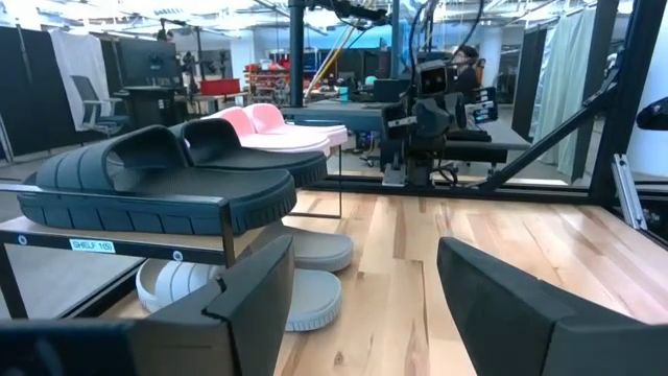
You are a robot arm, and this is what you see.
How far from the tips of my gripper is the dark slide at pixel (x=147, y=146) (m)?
0.266
